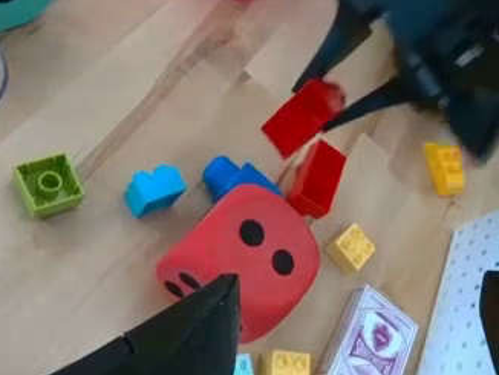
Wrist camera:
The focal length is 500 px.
Operator: Suppose wrapping paper unrolled sideways across the frame reached the yellow block at (287, 366) first and the playing card at (365, 360) second. Which edge, left or right, did it start at?
Robot: left
Operator: If a box is put right beside the yellow block at (287, 366) on its right-hand side in the picture, is it horizontally closer to the playing card at (365, 360) than the yellow block at (287, 366) is?
Robot: yes
